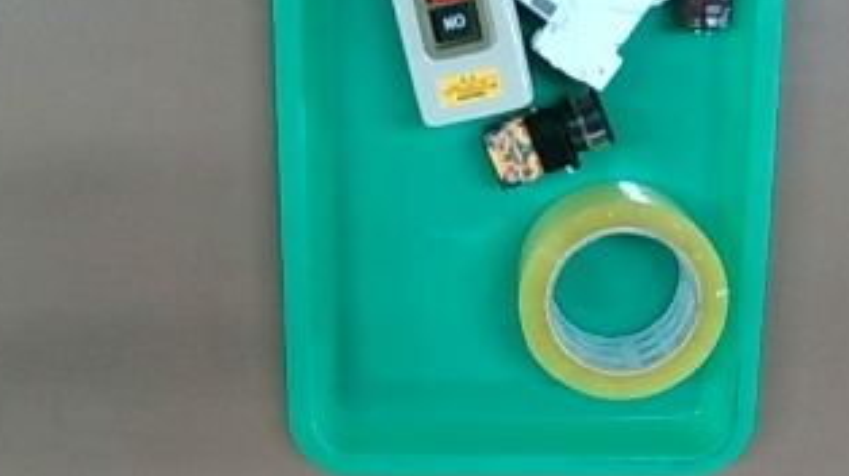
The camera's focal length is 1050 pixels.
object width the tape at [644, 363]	4.3 in
